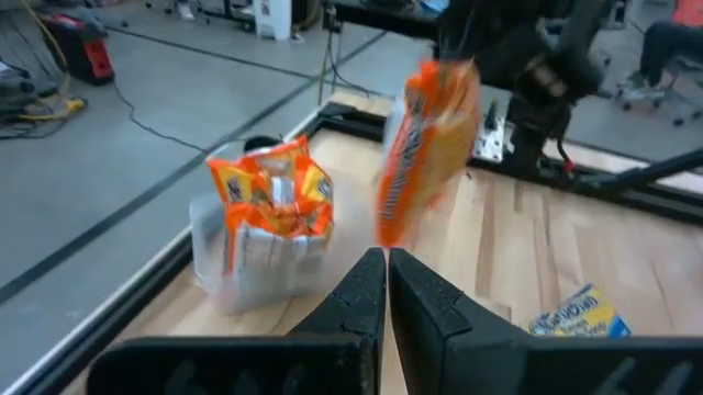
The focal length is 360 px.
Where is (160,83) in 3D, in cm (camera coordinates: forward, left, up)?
(274.6, 150.7, 91.1)

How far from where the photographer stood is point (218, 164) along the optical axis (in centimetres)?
37.2

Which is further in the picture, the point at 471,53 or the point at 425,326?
the point at 471,53

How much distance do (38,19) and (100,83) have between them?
1.724ft

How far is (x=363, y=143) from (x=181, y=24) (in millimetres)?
4238

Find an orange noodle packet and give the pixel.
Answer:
[428, 144]

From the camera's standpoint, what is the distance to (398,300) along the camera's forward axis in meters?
0.087

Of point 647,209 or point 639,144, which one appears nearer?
point 647,209

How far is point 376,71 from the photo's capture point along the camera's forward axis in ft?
10.925

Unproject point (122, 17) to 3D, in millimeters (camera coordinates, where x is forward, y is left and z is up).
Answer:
(3932, 2595, 2058)

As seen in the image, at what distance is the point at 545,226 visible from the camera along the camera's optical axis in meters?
0.516

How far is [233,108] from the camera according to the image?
8.374 feet

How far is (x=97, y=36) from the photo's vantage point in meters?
2.499

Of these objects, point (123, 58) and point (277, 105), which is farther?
point (123, 58)

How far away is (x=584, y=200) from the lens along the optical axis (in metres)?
0.577

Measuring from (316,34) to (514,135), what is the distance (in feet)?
13.019

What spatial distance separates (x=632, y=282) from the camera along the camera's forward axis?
0.446 m

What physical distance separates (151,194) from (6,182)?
70.8 centimetres
